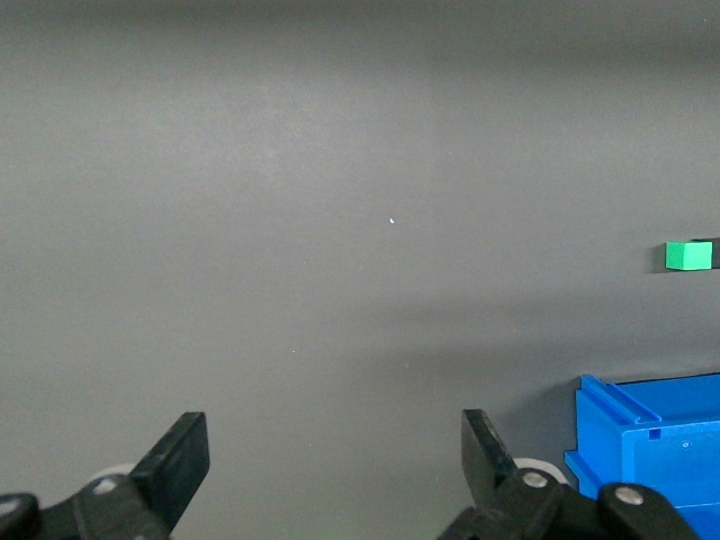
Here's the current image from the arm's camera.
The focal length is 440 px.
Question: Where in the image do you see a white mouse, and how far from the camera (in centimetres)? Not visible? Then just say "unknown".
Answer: unknown

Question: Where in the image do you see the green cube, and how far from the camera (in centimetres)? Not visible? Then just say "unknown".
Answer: (687, 255), 56.3 cm

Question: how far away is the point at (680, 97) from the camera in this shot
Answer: About 55.4 cm.

